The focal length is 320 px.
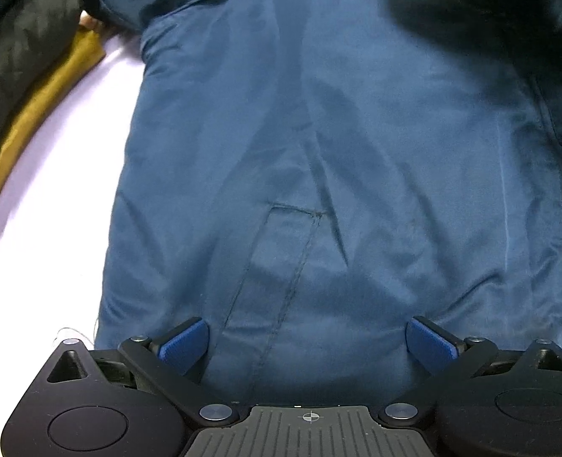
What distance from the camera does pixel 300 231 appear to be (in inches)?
5.52

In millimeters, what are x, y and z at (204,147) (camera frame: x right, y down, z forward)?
(-40, -42, 159)

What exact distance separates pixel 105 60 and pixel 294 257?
0.262m

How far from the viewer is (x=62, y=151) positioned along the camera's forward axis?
0.214 m

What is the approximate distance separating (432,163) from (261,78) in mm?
104

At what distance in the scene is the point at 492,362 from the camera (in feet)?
0.239

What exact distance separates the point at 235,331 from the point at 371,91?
139 millimetres

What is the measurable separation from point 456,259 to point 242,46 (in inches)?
6.75

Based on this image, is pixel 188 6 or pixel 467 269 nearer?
pixel 467 269

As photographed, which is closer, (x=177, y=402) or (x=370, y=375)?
(x=177, y=402)

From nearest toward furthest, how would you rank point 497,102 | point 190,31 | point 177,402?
point 177,402 → point 497,102 → point 190,31

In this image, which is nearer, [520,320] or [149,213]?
[520,320]

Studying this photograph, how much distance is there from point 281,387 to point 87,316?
0.135 meters

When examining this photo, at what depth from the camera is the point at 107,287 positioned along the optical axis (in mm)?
151

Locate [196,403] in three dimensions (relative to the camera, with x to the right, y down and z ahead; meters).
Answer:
(-0.021, 0.040, 0.065)

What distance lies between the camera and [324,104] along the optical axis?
0.156 metres

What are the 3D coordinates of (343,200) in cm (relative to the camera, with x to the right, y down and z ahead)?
(2.8, -1.3, 14.2)

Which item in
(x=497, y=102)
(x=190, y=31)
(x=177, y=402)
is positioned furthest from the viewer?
(x=190, y=31)

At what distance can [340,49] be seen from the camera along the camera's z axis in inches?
6.41

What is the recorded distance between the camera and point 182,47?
0.589 ft

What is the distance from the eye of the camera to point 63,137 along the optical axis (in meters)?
0.217

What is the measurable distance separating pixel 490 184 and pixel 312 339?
11.7 centimetres

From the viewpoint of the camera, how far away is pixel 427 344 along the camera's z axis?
103mm
